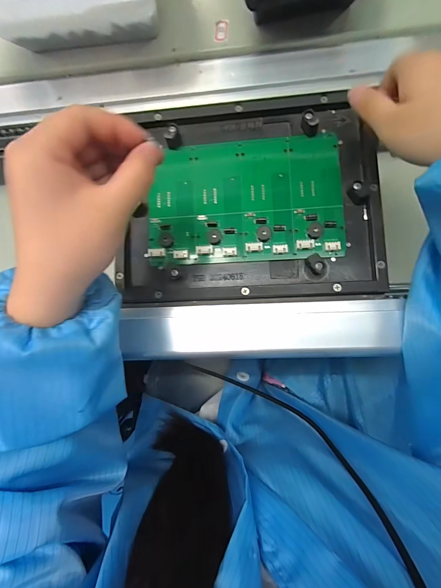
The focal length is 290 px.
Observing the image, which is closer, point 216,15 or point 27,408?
point 27,408

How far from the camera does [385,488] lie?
0.817 feet

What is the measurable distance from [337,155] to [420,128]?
89mm

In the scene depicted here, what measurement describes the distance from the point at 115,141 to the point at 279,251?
155mm

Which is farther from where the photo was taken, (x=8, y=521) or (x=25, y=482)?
(x=25, y=482)

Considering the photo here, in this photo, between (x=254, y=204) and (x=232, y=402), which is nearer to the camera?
(x=254, y=204)

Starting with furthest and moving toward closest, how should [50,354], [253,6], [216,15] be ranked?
[216,15] > [253,6] > [50,354]

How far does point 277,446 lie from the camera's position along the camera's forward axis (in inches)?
12.83

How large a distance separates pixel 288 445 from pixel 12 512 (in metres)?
0.26

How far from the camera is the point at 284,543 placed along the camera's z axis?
0.21m

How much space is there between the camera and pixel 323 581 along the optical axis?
17.5cm

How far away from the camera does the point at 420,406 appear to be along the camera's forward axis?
241mm

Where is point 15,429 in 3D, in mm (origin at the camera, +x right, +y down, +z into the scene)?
(-123, 82, 175)

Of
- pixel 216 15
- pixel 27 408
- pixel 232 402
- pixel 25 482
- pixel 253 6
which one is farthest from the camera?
pixel 232 402

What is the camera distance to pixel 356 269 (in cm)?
25.9

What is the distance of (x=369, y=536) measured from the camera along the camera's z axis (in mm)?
208

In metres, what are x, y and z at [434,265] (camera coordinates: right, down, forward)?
(0.176, -0.023, 0.239)

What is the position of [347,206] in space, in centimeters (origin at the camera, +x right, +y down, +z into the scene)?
(11.6, -8.0, 26.5)

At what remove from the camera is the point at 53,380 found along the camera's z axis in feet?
0.55

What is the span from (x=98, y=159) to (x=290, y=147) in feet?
0.60

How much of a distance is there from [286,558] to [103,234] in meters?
0.24

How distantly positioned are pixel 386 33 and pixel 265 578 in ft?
1.54

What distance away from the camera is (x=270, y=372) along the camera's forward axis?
0.50 metres
